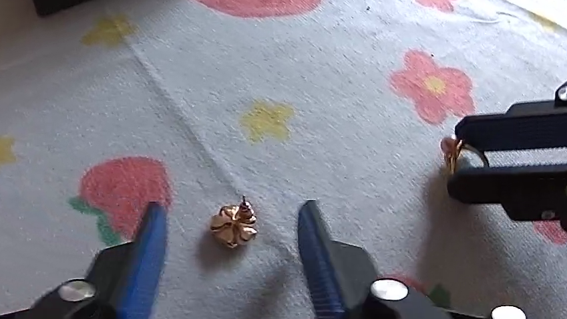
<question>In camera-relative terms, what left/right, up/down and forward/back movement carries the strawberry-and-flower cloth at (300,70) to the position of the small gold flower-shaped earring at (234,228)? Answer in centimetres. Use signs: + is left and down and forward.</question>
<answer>[2.9, 5.5, -5.0]</answer>
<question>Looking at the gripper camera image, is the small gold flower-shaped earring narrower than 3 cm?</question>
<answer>yes</answer>
